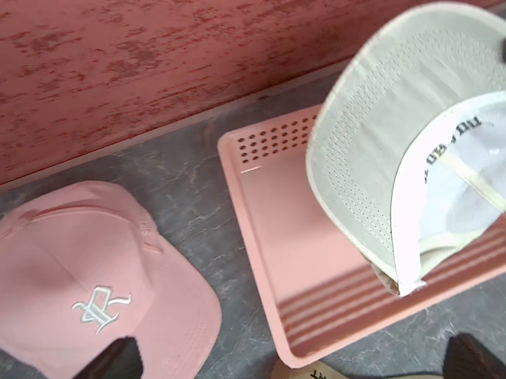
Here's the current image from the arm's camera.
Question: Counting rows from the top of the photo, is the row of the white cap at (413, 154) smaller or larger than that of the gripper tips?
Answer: smaller

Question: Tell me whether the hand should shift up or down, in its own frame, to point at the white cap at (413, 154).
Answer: down

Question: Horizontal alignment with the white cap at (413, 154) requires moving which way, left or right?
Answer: right

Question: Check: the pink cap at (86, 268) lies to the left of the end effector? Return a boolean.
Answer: true

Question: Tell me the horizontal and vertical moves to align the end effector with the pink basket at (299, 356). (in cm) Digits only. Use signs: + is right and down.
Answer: 0.7, 20.2

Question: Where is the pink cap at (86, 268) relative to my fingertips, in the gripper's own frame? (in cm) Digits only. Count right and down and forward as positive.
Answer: -19.8, 14.6, 18.5

